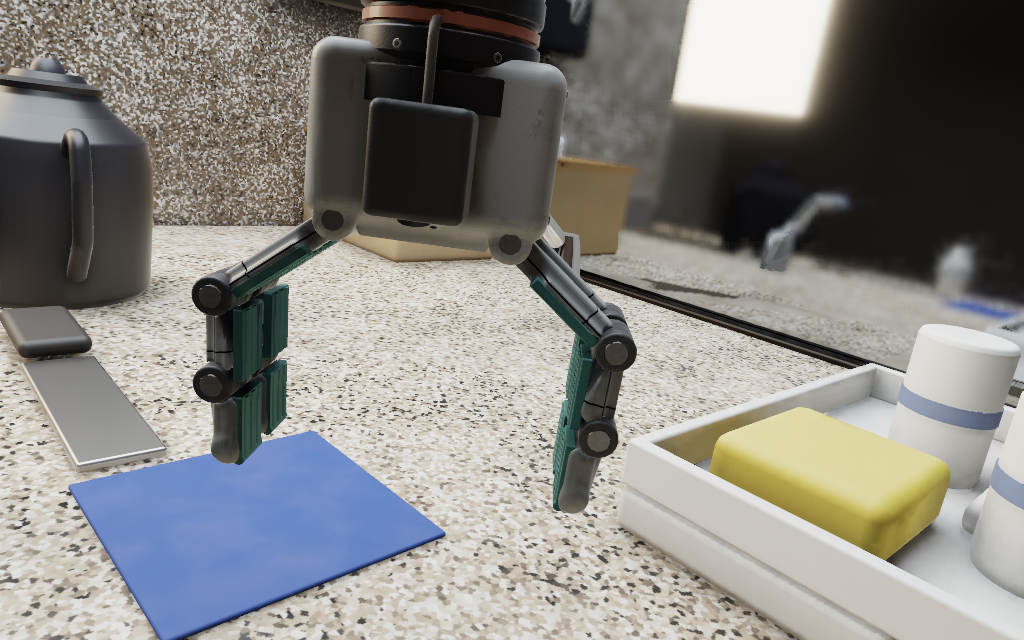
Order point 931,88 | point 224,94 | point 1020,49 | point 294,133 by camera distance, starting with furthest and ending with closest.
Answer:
point 294,133 > point 224,94 > point 931,88 > point 1020,49

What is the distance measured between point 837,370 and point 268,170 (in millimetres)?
1137

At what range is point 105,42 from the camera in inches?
47.70

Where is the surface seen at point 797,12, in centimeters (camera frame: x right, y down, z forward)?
(41.7, -44.9, 103.0)

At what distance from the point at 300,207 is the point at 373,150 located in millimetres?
1396

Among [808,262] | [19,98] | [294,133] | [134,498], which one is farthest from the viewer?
[294,133]

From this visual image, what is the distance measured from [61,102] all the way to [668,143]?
0.883 metres

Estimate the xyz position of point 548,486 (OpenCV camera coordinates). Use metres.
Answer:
(0.029, 0.132, 0.559)

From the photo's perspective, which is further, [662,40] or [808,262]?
[662,40]

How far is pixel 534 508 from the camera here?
52.4cm

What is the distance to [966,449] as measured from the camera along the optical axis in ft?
1.832

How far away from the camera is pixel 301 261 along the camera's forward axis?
26.3 cm

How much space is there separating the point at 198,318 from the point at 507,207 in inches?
28.23

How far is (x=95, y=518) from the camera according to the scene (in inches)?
17.20

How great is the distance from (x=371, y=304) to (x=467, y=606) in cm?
65.1

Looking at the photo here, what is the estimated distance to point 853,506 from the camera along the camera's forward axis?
424 mm

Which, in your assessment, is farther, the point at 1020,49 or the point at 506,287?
the point at 506,287

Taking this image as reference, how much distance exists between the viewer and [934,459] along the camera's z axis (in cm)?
49.2

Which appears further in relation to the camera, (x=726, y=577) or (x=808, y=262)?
(x=808, y=262)

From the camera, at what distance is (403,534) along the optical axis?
1.519 ft

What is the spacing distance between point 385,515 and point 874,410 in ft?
1.736

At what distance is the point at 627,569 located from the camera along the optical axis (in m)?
0.465

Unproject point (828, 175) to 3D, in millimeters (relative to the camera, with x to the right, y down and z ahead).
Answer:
(456, -208, 1017)
